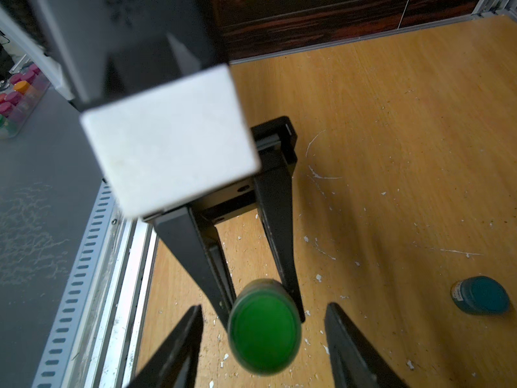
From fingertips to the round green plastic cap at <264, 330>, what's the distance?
0.6cm.

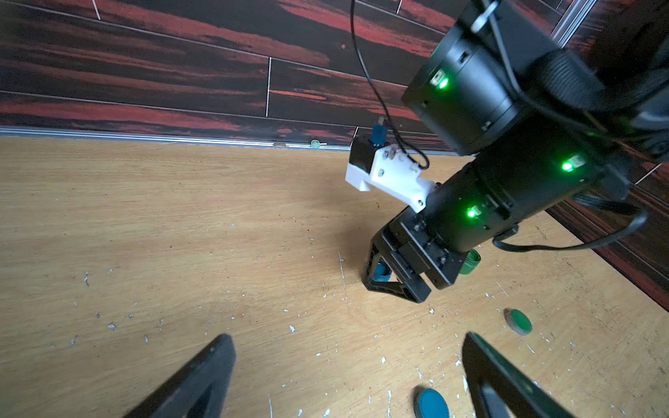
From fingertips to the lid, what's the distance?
21.5cm.

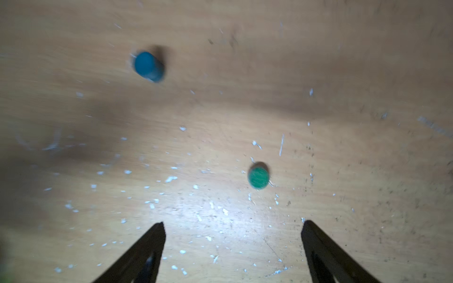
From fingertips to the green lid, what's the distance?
14.7cm.

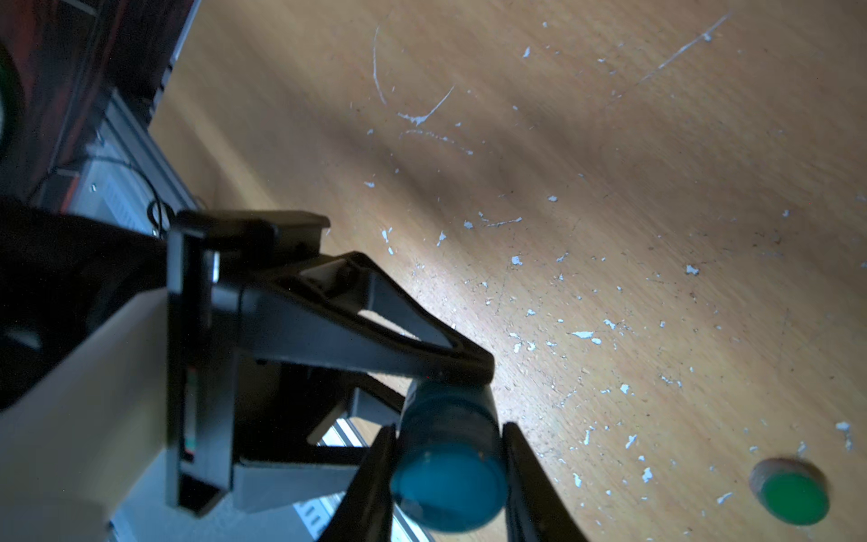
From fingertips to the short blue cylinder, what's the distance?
1.8cm.

